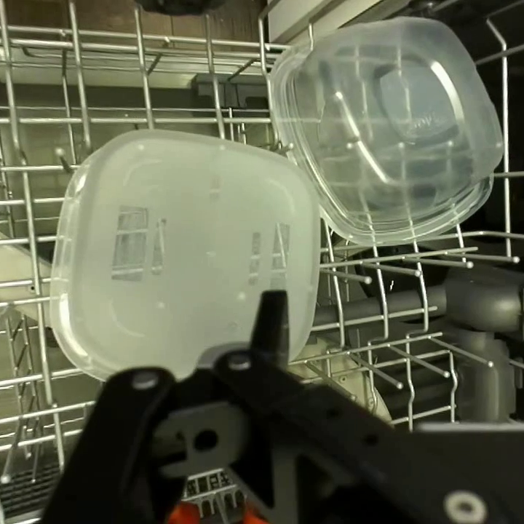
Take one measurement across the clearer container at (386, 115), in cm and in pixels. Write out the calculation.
Physical size ≈ 16.2 cm
Opposite edges: (349, 27), (429, 235)
Apparent size = √((429 − 349)² + (235 − 27)²) = 223 px
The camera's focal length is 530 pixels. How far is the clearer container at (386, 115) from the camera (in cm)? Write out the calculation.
Distance from the camera = focal length × physical size ÷ apparent size = 530 × 16.2 ÷ 223 = 38.5 cm
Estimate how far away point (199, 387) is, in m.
0.12
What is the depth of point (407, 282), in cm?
47.7
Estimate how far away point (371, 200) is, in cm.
37.8
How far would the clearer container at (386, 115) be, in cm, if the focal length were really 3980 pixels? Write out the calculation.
Distance from the camera = focal length × physical size ÷ apparent size = 3980 × 16.2 ÷ 223 = 289.1 cm
